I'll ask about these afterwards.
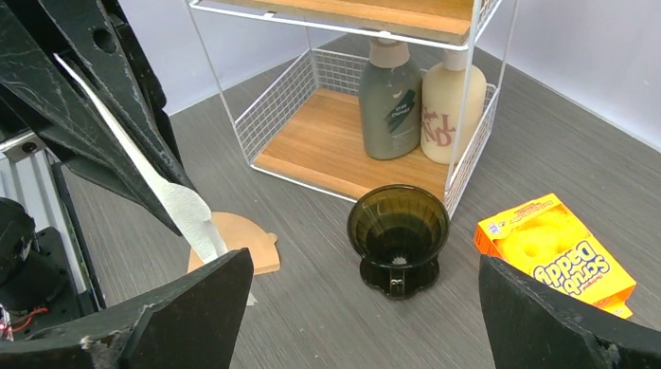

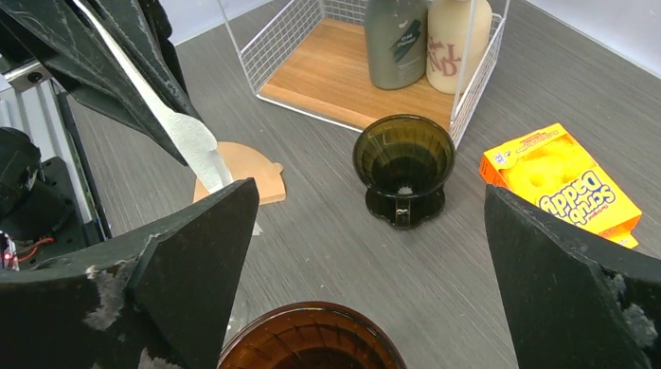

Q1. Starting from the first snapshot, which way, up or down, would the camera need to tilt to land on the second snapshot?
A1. down

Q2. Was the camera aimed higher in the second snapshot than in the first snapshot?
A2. no

